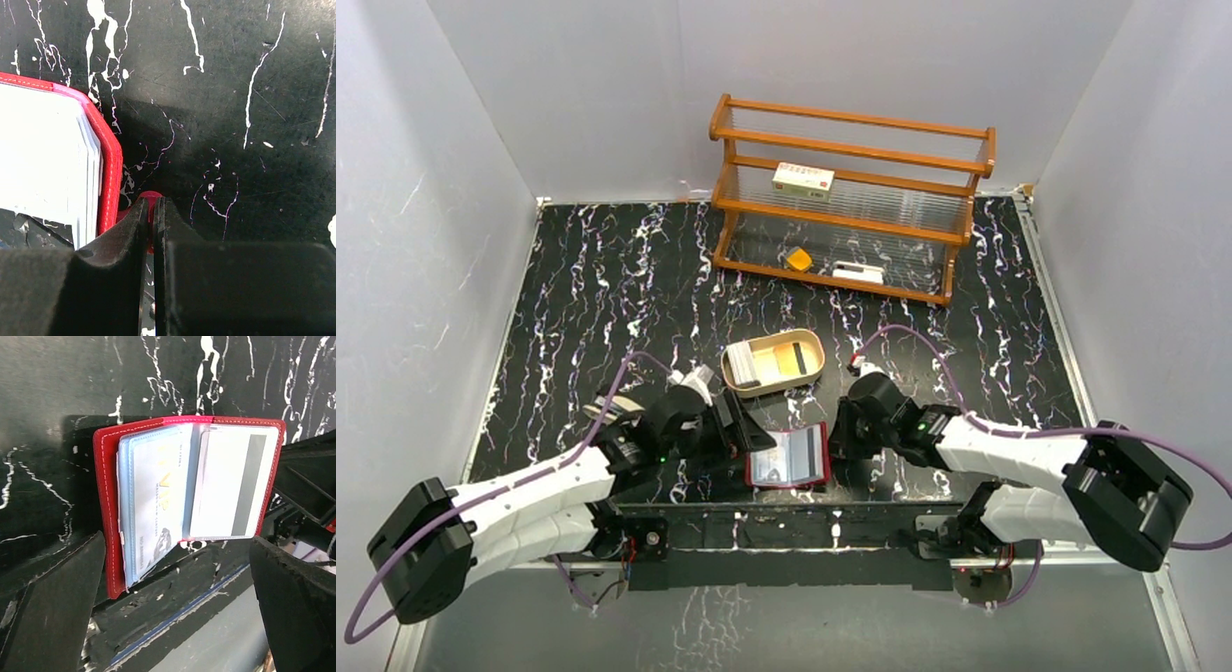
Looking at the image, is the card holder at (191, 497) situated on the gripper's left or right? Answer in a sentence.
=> To reach the card holder at (191, 497), the hand has to go right.
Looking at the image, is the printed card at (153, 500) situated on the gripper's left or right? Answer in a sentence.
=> To reach the printed card at (153, 500), the hand has to go left.
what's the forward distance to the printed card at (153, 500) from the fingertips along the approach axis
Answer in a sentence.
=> Moving straight along its axis, the tool tip reaches the level of the printed card at (153, 500) after 2.9 centimetres.
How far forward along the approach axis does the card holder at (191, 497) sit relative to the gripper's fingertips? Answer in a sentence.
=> The forward offset of the card holder at (191, 497) from the gripper's fingertips along the approach axis is 5.6 centimetres.
